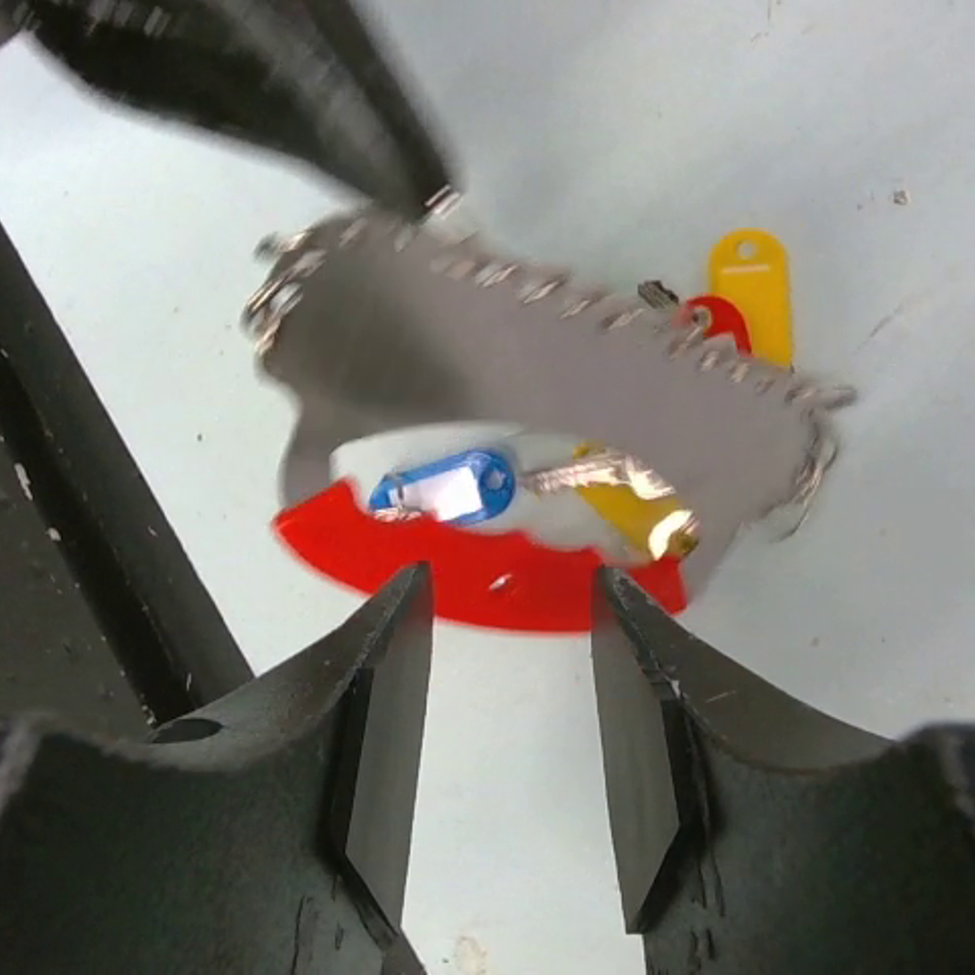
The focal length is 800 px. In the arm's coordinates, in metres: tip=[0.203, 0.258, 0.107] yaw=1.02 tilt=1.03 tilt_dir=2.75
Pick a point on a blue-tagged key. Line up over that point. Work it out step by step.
Blue-tagged key: at (470, 486)
Going straight down, the gripper lands at: (573, 584)
Gap right in the picture ≈ -0.038 m
Gap up in the picture ≈ 0.031 m
Picture right, in the arm's axes = (cos(yaw), sin(yaw)) = (cos(1.02), sin(1.02)) = (0.523, 0.852)
Picture up, in the arm's axes = (-sin(yaw), cos(yaw)) = (-0.852, 0.523)
Move = gap right × picture right + gap up × picture up = -0.038 × (0.523, 0.852) + 0.031 × (-0.852, 0.523) = (-0.046, -0.016) m
New position = tip + move = (0.203, 0.258) + (-0.046, -0.016) = (0.157, 0.242) m
Length of the move = √((-0.046)² + (-0.016)²) = 0.049 m
Lined up before the move (within 0.02 m)? 0.049 ≥ 0.02, so no
